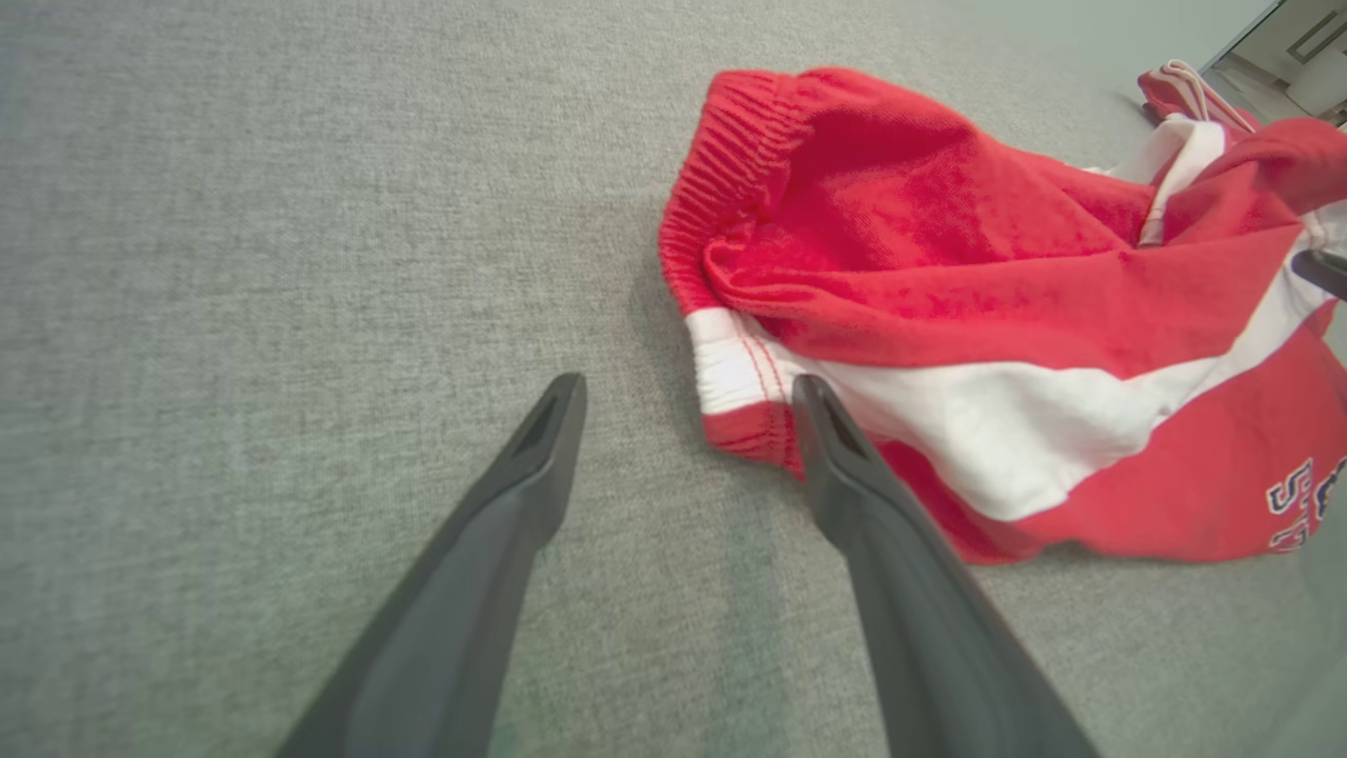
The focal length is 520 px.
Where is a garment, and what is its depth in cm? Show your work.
Pixel: (947, 285)
Opposite edges: (1002, 145), (1008, 564)
Size in the image = √((1008 - 1002)² + (564 - 145)²) = 419 px
Real size ≈ 10.0 cm
Depth = focal length × real size / size in the image = 520 × 10.0 / 419 = 12.4 cm
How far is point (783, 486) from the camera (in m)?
0.116
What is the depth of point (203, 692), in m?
0.070
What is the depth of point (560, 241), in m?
0.125
